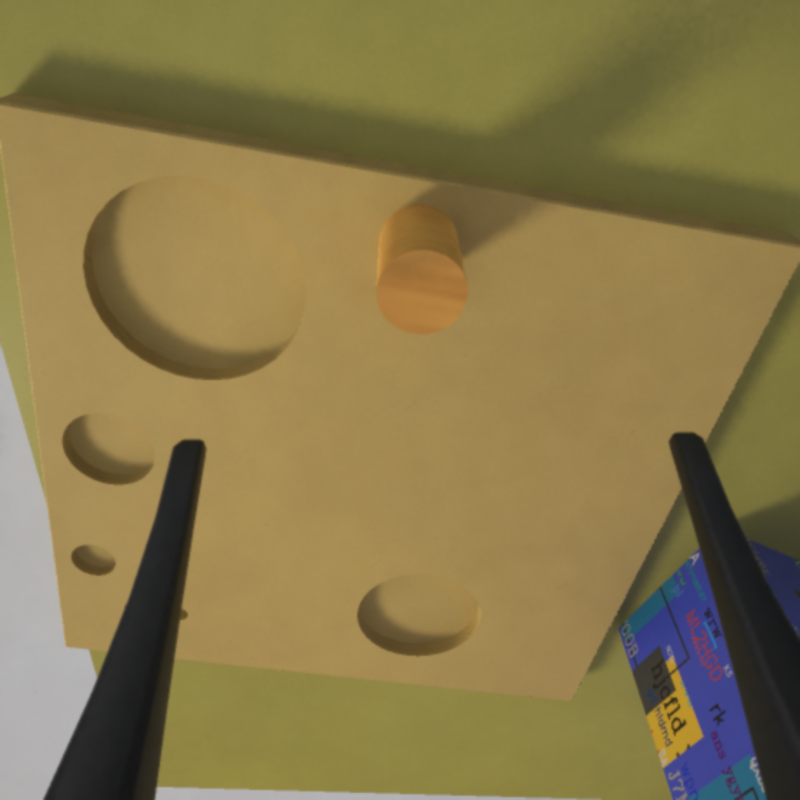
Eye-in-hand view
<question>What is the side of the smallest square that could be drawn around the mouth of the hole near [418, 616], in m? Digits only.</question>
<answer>0.04</answer>
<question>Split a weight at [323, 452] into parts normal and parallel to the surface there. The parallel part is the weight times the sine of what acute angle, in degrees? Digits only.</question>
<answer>0</answer>
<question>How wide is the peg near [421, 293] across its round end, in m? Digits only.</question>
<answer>0.02</answer>
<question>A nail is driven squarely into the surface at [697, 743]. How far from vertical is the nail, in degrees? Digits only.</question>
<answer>90</answer>
